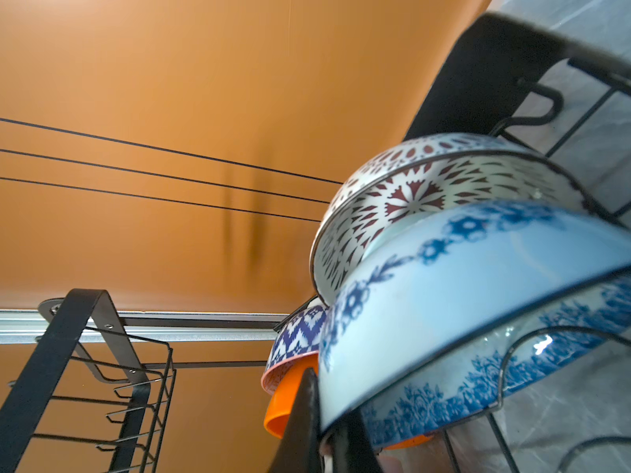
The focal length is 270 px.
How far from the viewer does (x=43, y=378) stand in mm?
148

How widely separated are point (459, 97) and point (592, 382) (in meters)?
0.13

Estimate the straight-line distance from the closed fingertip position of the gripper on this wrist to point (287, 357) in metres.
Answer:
0.08

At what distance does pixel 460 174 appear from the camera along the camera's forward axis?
12.8 cm

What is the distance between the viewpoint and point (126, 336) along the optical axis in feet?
0.72

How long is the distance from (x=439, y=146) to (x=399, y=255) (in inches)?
1.56

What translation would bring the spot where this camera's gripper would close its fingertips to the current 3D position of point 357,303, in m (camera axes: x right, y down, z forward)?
(0.009, -0.031, -0.022)

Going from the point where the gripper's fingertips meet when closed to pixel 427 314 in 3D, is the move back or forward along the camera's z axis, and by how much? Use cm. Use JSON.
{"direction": "back", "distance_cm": 3.9}

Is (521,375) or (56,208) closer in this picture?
(521,375)

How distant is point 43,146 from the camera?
10.53 inches

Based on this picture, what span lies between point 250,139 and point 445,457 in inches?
11.68

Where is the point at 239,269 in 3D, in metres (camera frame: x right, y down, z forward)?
(-0.130, 0.052, 0.466)

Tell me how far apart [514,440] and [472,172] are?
132 millimetres

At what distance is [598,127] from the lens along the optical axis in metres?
0.11

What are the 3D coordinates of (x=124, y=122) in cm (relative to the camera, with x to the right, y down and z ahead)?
(-18.0, -10.2, 25.6)

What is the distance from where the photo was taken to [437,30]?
214 millimetres

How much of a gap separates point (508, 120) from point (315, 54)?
0.16 meters

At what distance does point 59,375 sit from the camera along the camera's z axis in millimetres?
151

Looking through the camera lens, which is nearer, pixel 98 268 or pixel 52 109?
pixel 52 109

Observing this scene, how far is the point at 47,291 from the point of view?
468mm

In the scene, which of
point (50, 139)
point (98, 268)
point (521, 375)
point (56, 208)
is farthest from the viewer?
point (98, 268)

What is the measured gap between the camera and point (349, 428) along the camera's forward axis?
6.6 cm

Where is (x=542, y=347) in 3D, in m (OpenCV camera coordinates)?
(0.097, 0.044, 0.111)

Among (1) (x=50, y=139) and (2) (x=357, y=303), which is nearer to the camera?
(2) (x=357, y=303)

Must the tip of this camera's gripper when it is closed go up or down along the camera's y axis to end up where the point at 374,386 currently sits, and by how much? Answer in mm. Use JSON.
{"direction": "up", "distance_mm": 17}

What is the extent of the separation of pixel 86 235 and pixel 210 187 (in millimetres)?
195

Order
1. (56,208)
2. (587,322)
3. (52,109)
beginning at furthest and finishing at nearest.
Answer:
(56,208) > (52,109) > (587,322)
